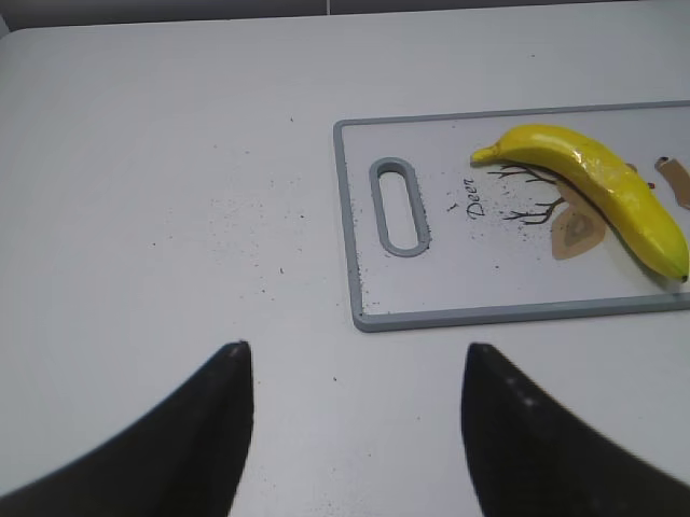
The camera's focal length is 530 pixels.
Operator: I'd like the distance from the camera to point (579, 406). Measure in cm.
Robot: 34 centimetres
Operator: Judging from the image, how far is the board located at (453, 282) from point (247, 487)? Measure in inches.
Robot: 8 inches
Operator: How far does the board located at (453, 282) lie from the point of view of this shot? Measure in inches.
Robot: 15 inches
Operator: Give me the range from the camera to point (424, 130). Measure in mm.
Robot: 501 millimetres
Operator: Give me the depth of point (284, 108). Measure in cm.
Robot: 53 centimetres
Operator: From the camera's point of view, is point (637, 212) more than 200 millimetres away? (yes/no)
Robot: yes
